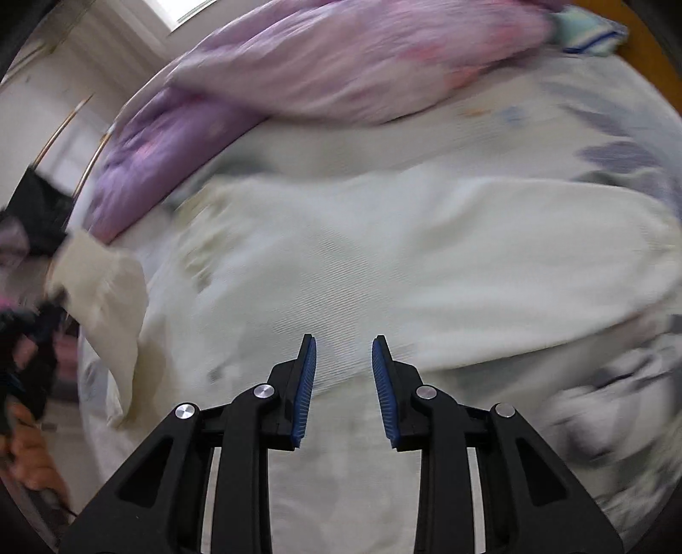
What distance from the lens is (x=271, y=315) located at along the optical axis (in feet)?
0.965

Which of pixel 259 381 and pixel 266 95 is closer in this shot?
pixel 259 381

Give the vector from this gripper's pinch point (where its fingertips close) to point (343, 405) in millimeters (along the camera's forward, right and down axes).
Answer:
(118, 2, 95)

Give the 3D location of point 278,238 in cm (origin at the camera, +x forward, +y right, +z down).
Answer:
(31.3, -7.6, -4.7)

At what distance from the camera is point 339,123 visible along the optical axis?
0.401m

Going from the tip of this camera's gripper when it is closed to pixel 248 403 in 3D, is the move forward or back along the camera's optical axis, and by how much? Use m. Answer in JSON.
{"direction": "back", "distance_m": 0.056}

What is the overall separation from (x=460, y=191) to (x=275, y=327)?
0.276 metres

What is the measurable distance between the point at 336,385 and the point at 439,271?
16.0 centimetres

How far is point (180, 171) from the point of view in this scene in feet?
1.568

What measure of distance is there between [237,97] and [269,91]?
3.21 inches

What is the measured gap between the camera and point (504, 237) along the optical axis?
9.80 inches

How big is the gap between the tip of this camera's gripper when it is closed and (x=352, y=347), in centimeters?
13.6

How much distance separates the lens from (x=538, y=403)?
0.594 feet

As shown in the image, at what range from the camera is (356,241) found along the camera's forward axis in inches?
11.76

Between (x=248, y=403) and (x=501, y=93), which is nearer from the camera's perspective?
(x=248, y=403)

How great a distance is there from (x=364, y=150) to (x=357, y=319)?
0.256m

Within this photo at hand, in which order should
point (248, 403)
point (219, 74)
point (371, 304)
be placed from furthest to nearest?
1. point (219, 74)
2. point (371, 304)
3. point (248, 403)

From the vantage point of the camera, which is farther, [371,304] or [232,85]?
[232,85]

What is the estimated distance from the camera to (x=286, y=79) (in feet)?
1.237

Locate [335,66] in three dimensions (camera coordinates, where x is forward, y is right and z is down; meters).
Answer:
(0.356, -0.010, -0.371)

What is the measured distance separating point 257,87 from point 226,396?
0.529 metres

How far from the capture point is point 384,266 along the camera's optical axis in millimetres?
281

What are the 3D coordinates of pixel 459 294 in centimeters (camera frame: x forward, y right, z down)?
(24.6, 12.0, 1.8)

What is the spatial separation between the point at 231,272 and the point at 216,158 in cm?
29.3

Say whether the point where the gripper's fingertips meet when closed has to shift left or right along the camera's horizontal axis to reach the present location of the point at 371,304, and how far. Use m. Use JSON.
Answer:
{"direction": "right", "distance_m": 0.031}

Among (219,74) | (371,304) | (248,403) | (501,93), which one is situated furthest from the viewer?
(219,74)

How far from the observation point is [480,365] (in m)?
0.216
